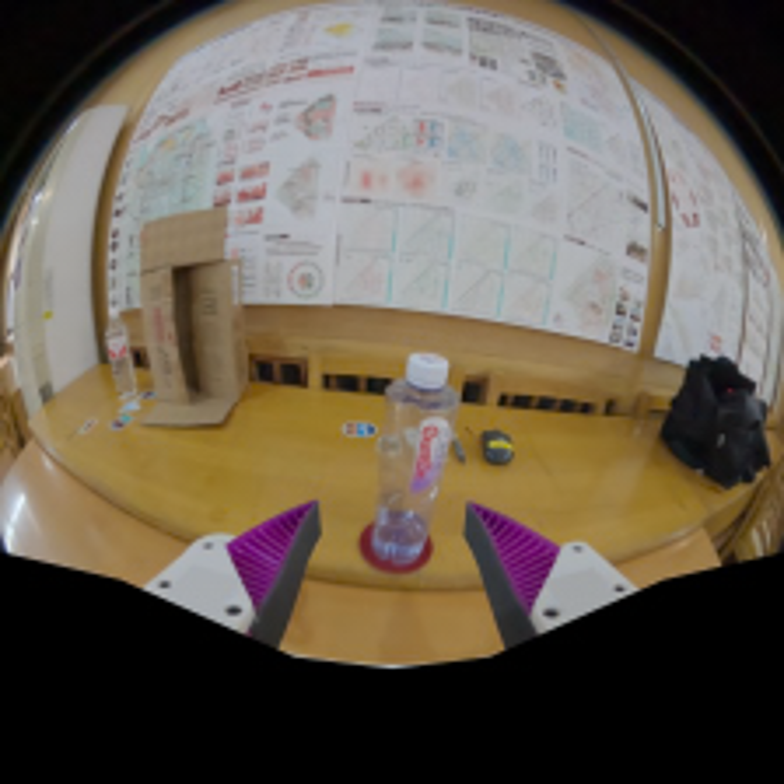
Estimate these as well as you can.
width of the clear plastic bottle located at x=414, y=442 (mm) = 54
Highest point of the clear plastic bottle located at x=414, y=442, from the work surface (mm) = 236
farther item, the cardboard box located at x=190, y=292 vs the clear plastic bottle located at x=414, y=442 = cardboard box
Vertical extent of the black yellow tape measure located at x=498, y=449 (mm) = 36
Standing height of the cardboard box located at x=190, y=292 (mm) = 386
